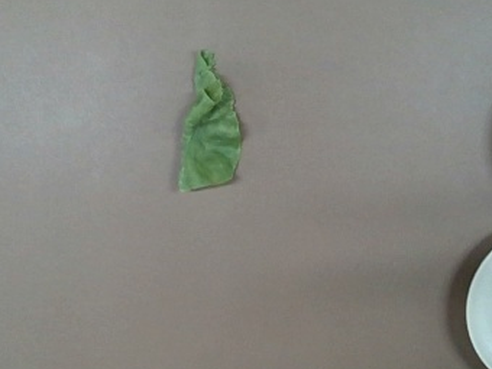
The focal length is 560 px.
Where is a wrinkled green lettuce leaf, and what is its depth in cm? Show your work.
Pixel: (211, 139)
Opposite edges: (185, 120), (238, 125)
Size in pixels = √((238 - 185)² + (125 - 120)²) = 53 px
Physical size ≈ 5.8 cm
Distance = focal length × physical size / size in pixels = 560 × 5.8 / 53 = 61.3 cm
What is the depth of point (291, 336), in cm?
64.8
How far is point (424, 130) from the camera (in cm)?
61.7
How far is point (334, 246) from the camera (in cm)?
63.4
